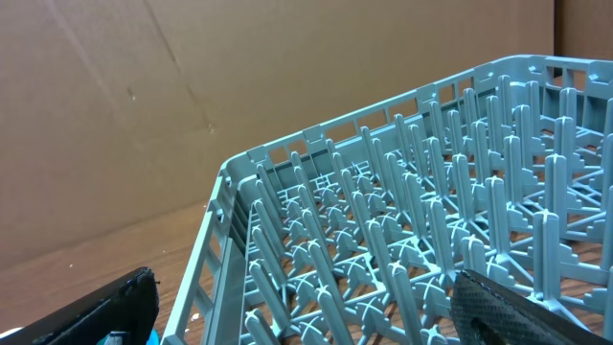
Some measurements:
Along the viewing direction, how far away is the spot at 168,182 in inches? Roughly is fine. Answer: 25
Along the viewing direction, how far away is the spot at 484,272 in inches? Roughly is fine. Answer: 9
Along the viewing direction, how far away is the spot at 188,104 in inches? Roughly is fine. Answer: 23
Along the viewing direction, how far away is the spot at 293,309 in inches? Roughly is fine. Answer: 13
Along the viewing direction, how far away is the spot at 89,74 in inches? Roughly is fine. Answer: 21
